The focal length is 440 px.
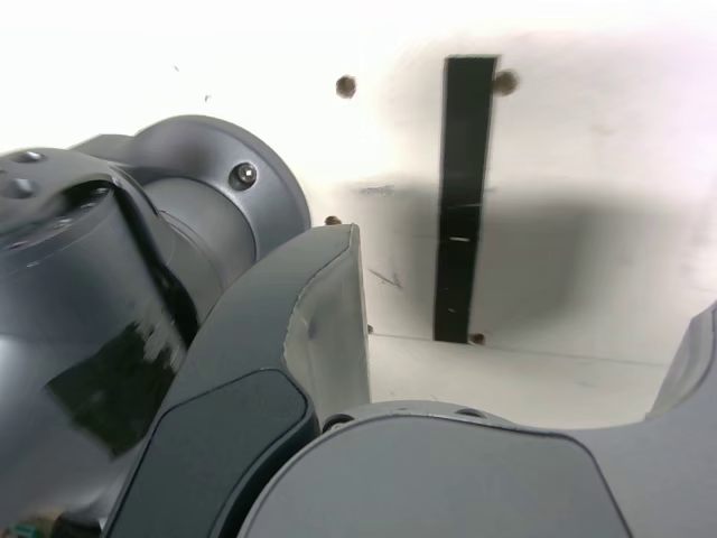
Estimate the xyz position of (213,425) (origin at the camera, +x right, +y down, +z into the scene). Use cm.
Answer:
(-2.2, 2.4, 6.6)

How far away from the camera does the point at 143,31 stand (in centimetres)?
18.7

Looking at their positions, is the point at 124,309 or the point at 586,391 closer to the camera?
the point at 124,309

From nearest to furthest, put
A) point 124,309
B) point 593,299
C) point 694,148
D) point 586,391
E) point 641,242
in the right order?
1. point 124,309
2. point 694,148
3. point 641,242
4. point 593,299
5. point 586,391

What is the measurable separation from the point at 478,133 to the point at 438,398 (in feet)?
0.558

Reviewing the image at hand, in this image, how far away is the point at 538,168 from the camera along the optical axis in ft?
0.611

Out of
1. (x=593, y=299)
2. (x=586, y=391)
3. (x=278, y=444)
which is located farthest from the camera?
(x=586, y=391)

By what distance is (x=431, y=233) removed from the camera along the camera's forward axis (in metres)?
0.214

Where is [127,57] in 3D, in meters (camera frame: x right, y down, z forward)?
(-0.103, -0.095, 0.195)

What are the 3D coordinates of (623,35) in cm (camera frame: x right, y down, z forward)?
(9.5, -8.3, 15.4)

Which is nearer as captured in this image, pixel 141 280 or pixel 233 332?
pixel 233 332

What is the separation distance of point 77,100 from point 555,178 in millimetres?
228

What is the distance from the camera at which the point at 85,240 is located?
12.4 centimetres

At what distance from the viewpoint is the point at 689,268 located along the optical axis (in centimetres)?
19.7

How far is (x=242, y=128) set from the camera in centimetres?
20.2

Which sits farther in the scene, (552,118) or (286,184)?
(286,184)

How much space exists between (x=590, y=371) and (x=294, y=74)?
0.218m

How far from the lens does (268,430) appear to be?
64 mm

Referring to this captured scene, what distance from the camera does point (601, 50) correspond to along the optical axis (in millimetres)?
158

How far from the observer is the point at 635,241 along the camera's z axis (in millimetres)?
195

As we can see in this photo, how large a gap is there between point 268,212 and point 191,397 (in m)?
0.145

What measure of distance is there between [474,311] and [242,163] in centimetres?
14.0
